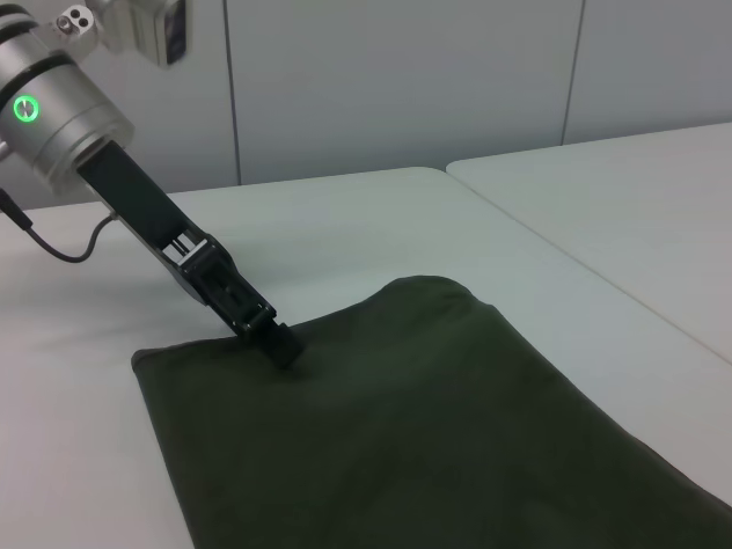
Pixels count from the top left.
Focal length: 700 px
From the lens, the spot at pixel (x=689, y=405) is about 409 millimeters away.
Between the spot at pixel (x=419, y=181) and the spot at pixel (x=61, y=379), the lens is nearest to the spot at pixel (x=61, y=379).
Of the pair the spot at pixel (x=635, y=63) and the spot at pixel (x=183, y=411), the one farther out is the spot at pixel (x=635, y=63).
From the lens, the spot at pixel (x=136, y=221) is about 388 millimeters away.
The spot at pixel (x=183, y=411) and the spot at pixel (x=689, y=405) are 290 millimeters apart.
The spot at pixel (x=346, y=404) and the spot at pixel (x=136, y=221) sit about 155 millimeters from each other.
The camera sees the spot at pixel (x=346, y=404) at a depth of 399 millimeters.
The direct distance between the spot at pixel (x=635, y=63) and the spot at pixel (x=419, y=181) works out to 339 millimeters.
